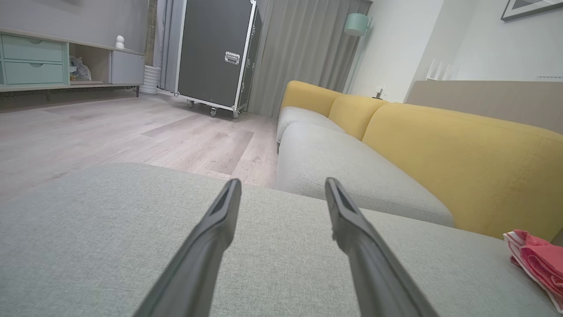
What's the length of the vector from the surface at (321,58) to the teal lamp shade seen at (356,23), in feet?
Approx. 2.4 ft.
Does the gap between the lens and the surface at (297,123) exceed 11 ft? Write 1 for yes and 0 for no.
0
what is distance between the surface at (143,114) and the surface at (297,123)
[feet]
Approx. 4.8 ft.
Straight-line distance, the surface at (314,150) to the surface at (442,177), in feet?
Approx. 1.7 ft.
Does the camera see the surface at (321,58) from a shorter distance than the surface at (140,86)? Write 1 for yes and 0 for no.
0
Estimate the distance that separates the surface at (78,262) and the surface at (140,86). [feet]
Approx. 10.3 ft.
